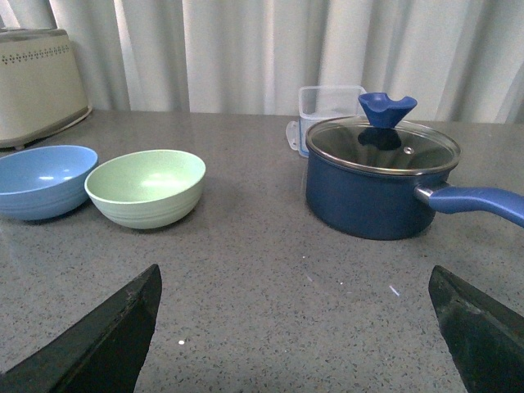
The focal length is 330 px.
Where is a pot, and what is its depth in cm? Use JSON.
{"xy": [379, 171], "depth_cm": 31.6}
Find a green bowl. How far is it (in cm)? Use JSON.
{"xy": [144, 190], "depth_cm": 44.0}
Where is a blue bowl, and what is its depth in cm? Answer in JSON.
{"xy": [42, 179], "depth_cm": 45.5}
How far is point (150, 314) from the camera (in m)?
0.090
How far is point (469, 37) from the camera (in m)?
0.663
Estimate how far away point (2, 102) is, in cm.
55.9
